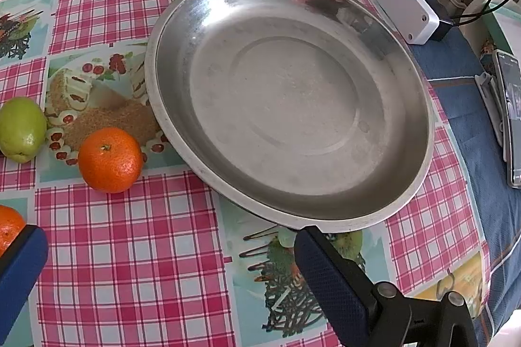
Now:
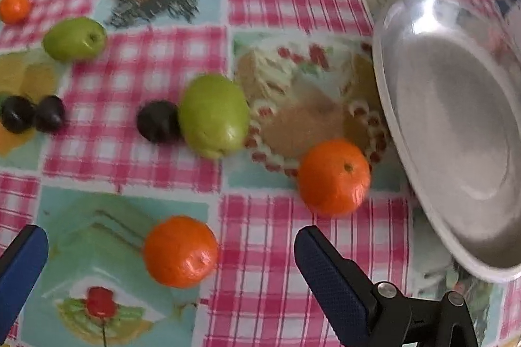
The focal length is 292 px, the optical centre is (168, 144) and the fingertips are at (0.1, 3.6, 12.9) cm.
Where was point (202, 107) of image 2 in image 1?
[2, 122]
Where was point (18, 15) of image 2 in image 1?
out of view
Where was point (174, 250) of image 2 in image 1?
out of view
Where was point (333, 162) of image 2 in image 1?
[94, 146]
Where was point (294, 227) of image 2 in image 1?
[91, 207]
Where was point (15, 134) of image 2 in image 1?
out of view
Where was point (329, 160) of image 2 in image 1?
[92, 145]
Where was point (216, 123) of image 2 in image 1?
[10, 132]
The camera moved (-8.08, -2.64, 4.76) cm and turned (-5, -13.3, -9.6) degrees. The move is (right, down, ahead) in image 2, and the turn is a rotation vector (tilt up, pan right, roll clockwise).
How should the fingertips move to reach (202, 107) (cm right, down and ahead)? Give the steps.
Match in image 1: (2, 122)
Lens distortion: too large to triangulate
Depth ~ 14.6 cm
Right of the camera = (x - centre x) * depth / focal length = (202 - 168) * 14.6 / 292 = 1.7 cm
Down from the camera = (y - centre y) * depth / focal length = (107 - 144) * 14.6 / 292 = -1.8 cm
Offset = (right, down, depth) - fingertips = (1.7, -1.8, 14.6) - (0.1, 3.6, 12.9) = (1.6, -5.4, 1.7) cm
Is that point where the fingertips would close? no
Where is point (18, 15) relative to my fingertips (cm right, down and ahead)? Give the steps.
Match in image 1: out of view, so can't triangulate
Depth ~ 24.9 cm
Right of the camera ~ -15.4 cm
Down from the camera ~ -13.2 cm
Offset = (right, down, depth) - fingertips = (-15.4, -13.2, 24.9) - (0.1, 3.6, 12.9) = (-15.5, -16.8, 12.0) cm
Is that point where the fingertips would close? no
